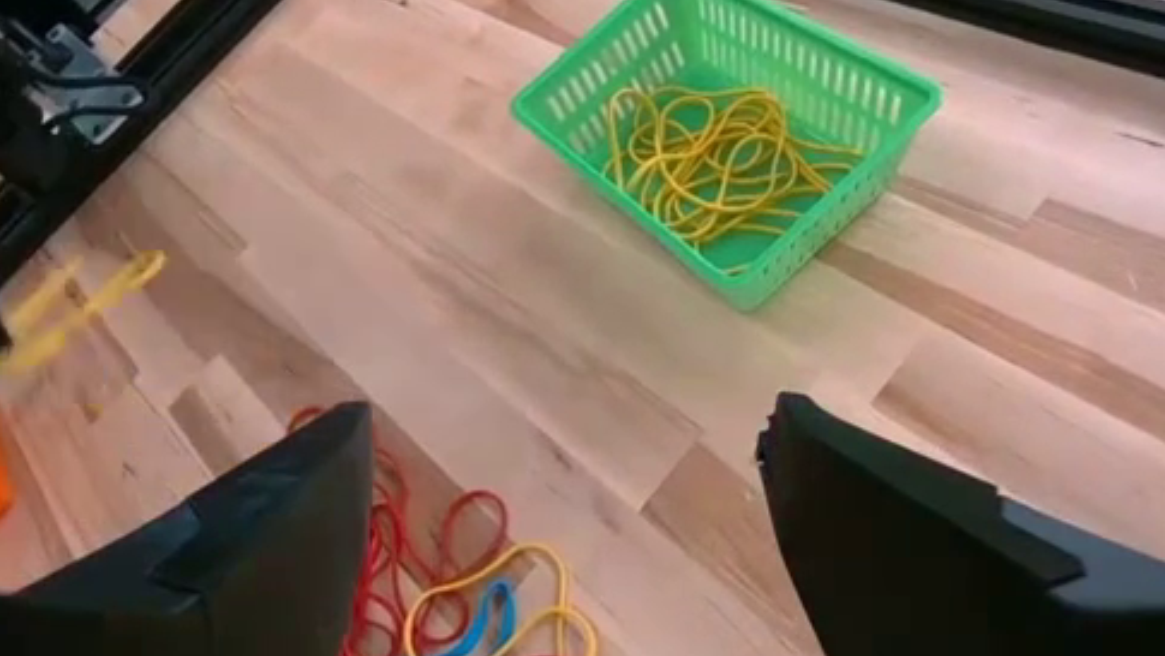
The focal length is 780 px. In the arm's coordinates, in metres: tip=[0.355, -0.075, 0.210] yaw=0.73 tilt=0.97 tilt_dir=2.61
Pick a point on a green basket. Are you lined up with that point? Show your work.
Green basket: pixel (697, 34)
Going straight down, the gripper lands at: (775, 638)
Error right in the picture ≈ 0.012 m (measured parallel to the ground, though from here the point appears left of the landing spot)
Error up in the picture ≈ 0.280 m
Picture right, in the arm's axes = (cos(yaw), sin(yaw)) = (cos(0.73), sin(0.73)) = (0.745, 0.667)
Picture up, in the arm's axes = (-sin(yaw), cos(yaw)) = (-0.667, 0.745)
Move = error right × picture right + error up × picture up = 0.012 × (0.745, 0.667) + 0.280 × (-0.667, 0.745) = (-0.178, 0.217) m
Target = tip + move = (0.355, -0.075) + (-0.178, 0.217) = (0.177, 0.142) m
Length of the move = √((-0.178)² + 0.217²) = 0.281 m
Lined up (within 0.02 m)? 0.281 ≥ 0.02, so no
